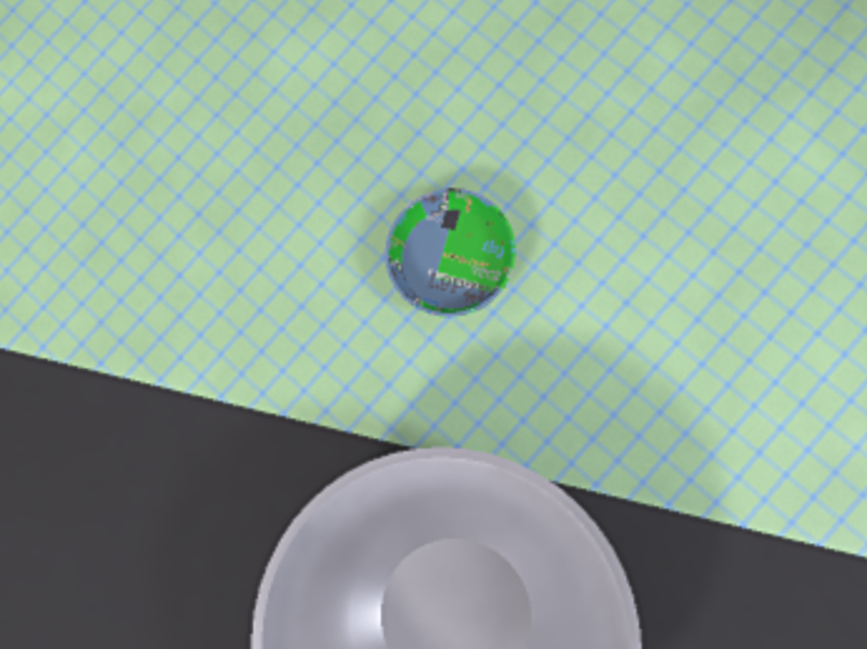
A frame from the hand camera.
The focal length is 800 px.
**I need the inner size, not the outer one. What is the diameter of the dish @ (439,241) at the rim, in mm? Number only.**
51

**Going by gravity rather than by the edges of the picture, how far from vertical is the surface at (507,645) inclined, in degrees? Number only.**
90

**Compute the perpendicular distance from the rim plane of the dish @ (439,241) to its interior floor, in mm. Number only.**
11

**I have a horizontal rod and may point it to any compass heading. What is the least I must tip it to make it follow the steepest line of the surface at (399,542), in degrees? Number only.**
34

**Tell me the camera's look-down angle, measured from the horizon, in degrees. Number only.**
78

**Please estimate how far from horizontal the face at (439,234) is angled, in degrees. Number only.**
0

